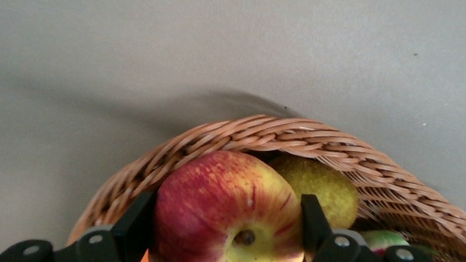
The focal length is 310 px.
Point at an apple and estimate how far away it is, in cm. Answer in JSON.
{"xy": [227, 214], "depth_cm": 12.0}
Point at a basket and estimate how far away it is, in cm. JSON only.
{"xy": [398, 202], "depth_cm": 22.2}
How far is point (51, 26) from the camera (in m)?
0.21
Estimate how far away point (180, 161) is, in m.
0.17
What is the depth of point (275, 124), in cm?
18.1
